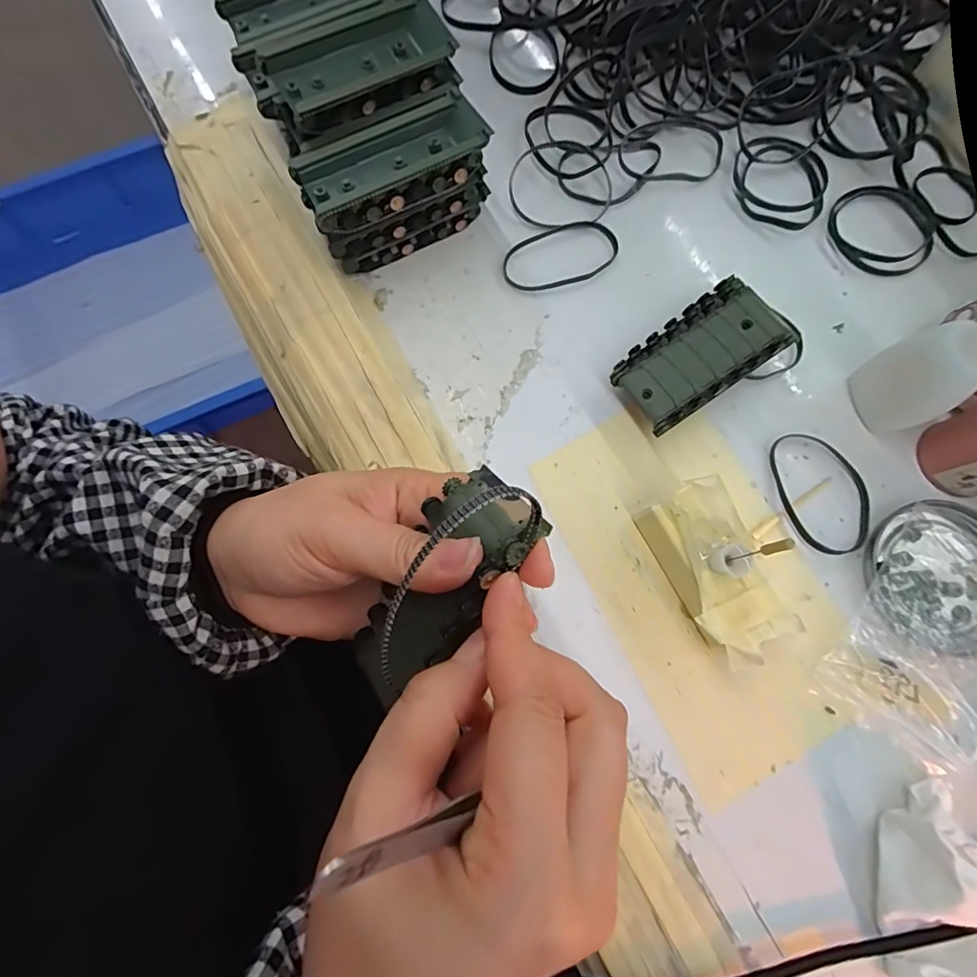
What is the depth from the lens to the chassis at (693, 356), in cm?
28.7
